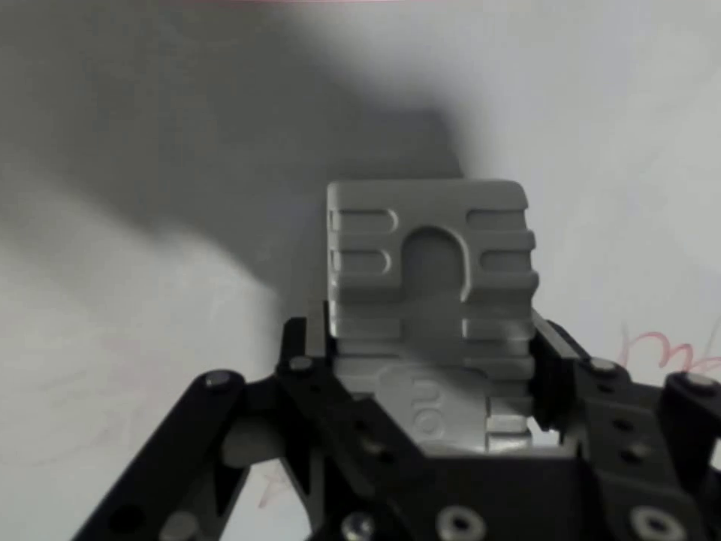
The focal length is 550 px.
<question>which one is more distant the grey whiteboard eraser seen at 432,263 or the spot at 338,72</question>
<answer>The spot at 338,72, I'd say.</answer>
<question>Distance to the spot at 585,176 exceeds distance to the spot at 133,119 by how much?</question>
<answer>That's about 32 mm.</answer>
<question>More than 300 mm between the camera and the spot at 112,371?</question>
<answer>No</answer>
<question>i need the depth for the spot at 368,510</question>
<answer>The camera is 83 mm from the spot at 368,510.</answer>
